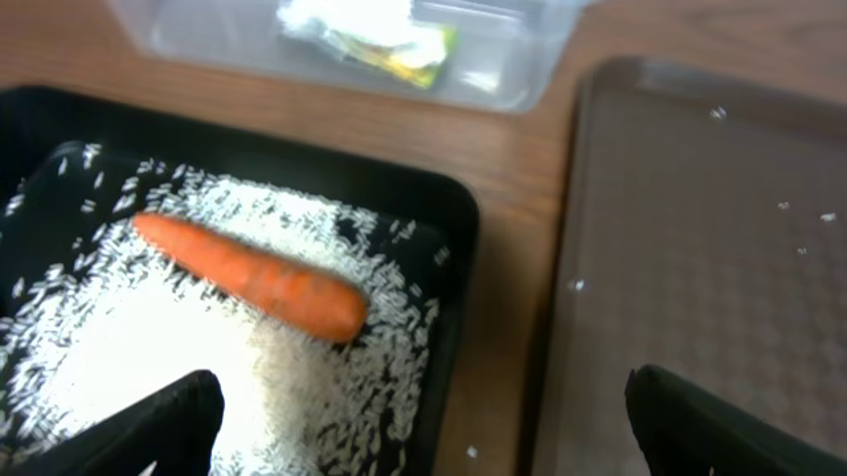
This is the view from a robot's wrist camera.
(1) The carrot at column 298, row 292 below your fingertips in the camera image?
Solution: no
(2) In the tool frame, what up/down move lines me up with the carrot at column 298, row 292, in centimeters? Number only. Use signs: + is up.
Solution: -3.8
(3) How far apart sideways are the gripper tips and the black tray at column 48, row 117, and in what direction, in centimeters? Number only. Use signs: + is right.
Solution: -21.9
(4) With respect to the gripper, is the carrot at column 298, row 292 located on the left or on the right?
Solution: left
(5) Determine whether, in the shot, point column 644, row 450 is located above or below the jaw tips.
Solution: below
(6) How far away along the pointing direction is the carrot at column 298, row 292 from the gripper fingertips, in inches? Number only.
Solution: 3.8
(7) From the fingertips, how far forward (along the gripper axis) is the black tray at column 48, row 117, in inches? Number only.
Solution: 7.2
